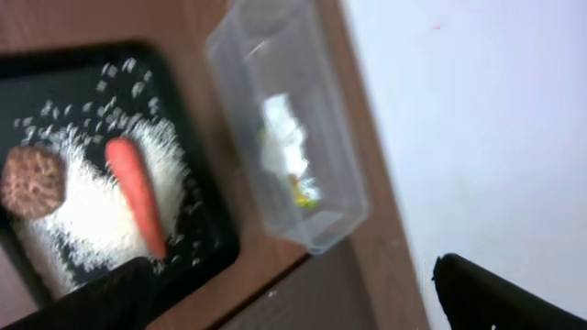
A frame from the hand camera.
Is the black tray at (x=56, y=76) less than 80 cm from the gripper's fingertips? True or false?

true

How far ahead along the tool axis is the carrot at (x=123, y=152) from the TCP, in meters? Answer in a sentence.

Ignoring sideways offset, the carrot at (x=123, y=152) is ahead of the fingertips along the gripper's pointing direction by 0.205 m.

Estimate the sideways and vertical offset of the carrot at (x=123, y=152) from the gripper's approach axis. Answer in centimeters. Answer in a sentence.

To center the carrot at (x=123, y=152) on the tool axis, the gripper moves 17.5 cm to the left and 4.9 cm down.

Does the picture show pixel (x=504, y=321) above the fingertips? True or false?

False.

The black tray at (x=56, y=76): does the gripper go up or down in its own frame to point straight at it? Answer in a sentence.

In the end effector's frame, pointing straight at the black tray at (x=56, y=76) requires the gripper to move up.

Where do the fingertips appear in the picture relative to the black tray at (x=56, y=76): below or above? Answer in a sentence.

The fingertips appear below the black tray at (x=56, y=76) in the picture.

